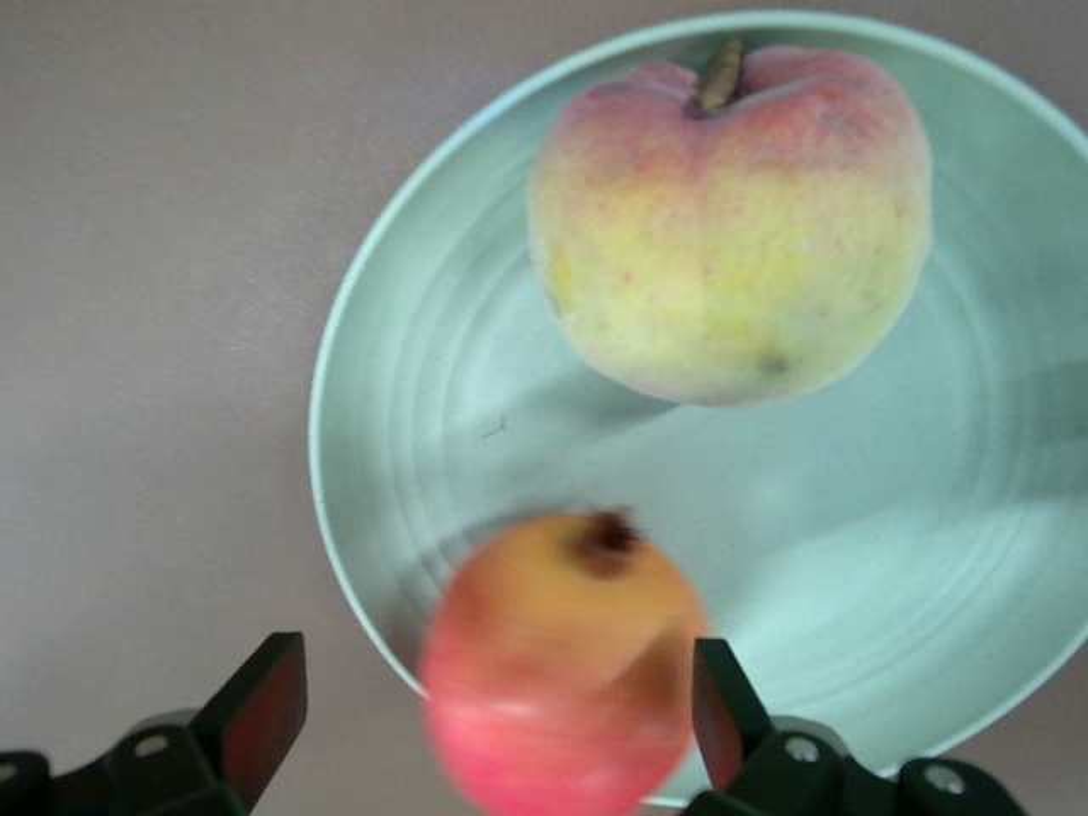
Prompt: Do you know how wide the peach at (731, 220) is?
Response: Approximately 3.1 in

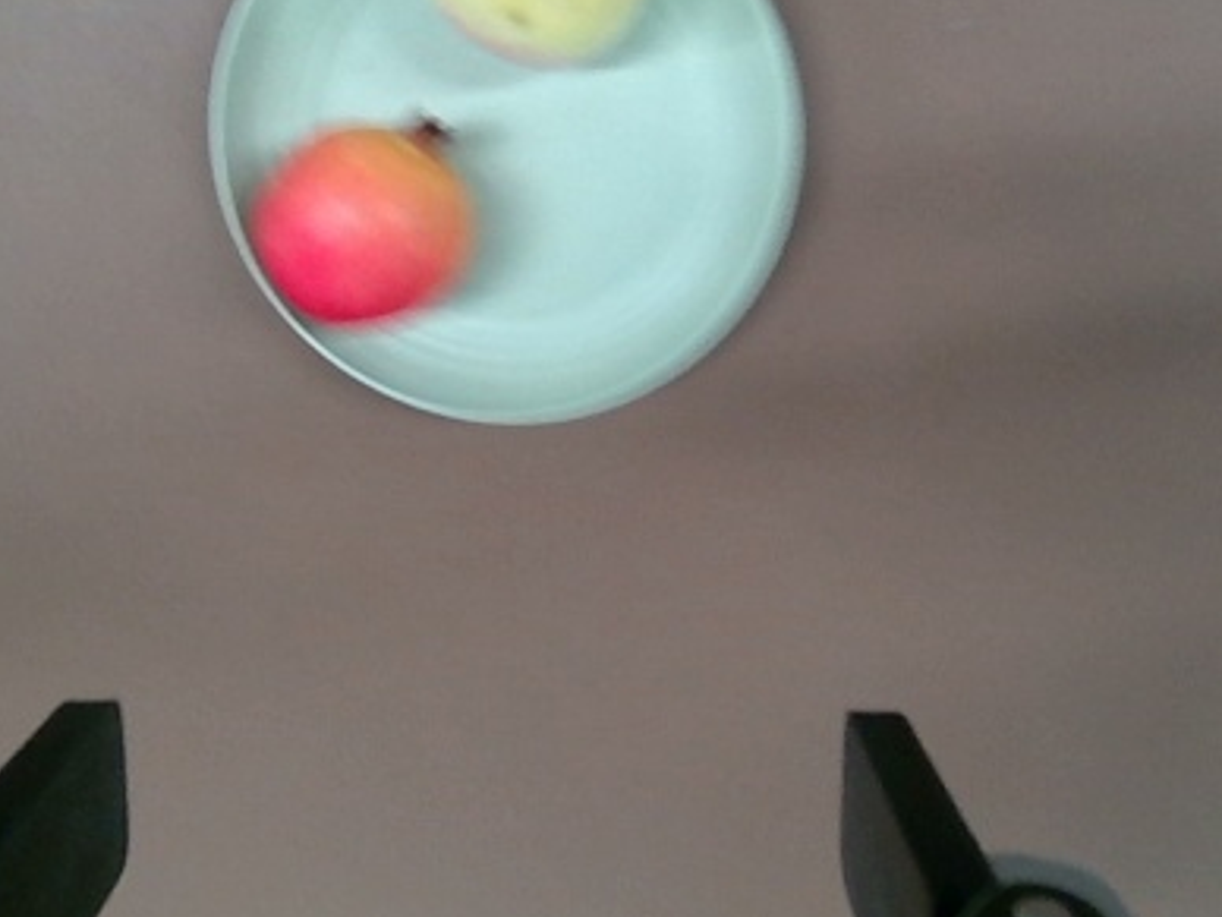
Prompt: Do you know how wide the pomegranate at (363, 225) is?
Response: Approximately 3.3 in

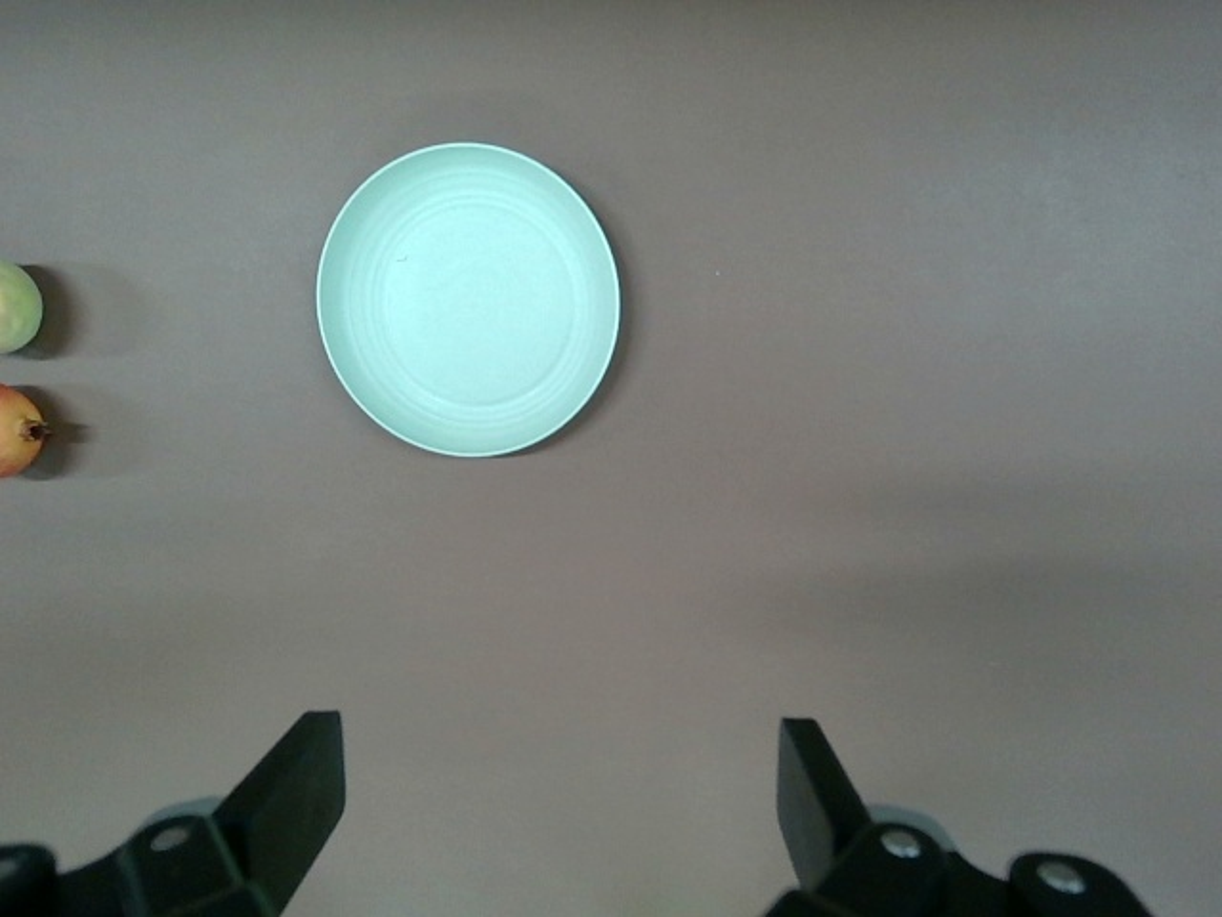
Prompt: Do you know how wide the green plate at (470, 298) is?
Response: Approximately 9.1 in

